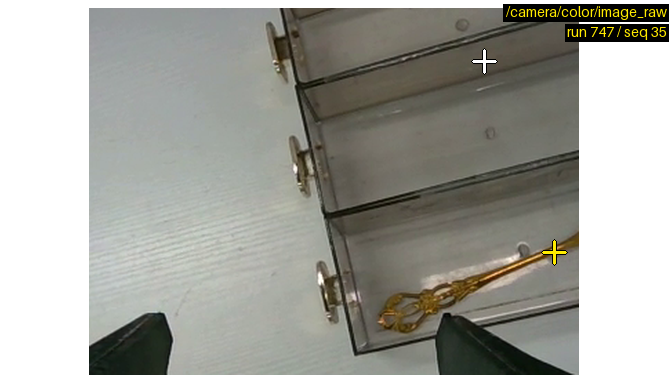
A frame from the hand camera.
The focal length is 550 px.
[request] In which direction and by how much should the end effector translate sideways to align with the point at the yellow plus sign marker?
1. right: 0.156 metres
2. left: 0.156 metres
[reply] 1.
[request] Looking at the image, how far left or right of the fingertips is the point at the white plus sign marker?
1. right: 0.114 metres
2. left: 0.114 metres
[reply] 1.
